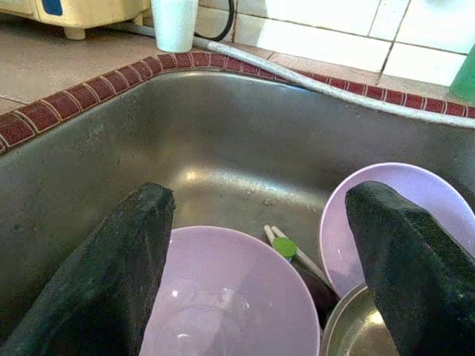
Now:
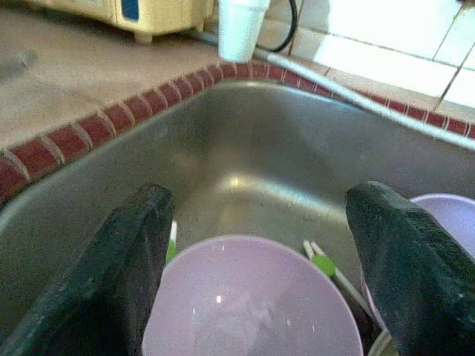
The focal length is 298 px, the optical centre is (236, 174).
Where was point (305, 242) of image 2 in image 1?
[266, 227]
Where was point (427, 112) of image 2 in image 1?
[367, 86]
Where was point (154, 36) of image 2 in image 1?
[85, 30]
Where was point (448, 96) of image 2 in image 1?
[386, 70]
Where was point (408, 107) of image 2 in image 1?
[348, 83]
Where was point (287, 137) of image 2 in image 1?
[237, 124]
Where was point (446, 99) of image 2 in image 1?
[385, 73]
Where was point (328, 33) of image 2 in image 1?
[267, 18]
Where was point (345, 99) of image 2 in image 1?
[288, 80]
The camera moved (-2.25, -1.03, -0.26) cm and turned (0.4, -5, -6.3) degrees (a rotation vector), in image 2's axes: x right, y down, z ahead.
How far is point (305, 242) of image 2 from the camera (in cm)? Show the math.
Match in image 1: (266, 227)
Lens distortion: small
Corrected for the turn = (266, 227) rotated by (-0.4, 5, 6.3) degrees = (286, 234)
Disparity in x = 286 - 305 = -19 px
Pixels from centre = 286 - 236 = 50 px
Depth = (focal length × move right - pixels from centre × move ahead) / disparity = (298 × (-2.25) - 50 × (-0.26)) / (-19) = (-670.5 - (-13)) / (-19) = -657.5 / (-19) = 34.6 cm
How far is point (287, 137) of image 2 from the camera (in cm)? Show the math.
Match in image 1: (237, 124)
Lens distortion: small
Corrected for the turn = (237, 124) rotated by (-0.4, 5, 6.3) degrees = (268, 128)
Disparity in x = 268 - 287 = -19 px
Pixels from centre = 268 - 236 = 32 px
Depth = (focal length × move right - pixels from centre × move ahead) / disparity = (298 × (-2.25) - 32 × (-0.26)) / (-19) = (-670.5 - (-8.32)) / (-19) = -662.18 / (-19) = 34.9 cm
